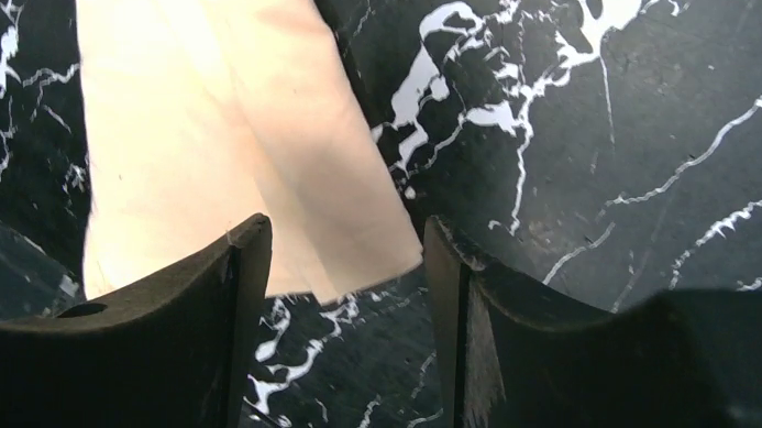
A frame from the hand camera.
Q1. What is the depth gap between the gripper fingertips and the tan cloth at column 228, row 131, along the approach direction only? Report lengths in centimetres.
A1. 5.4 cm.

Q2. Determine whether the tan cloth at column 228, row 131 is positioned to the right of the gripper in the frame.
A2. Nope.

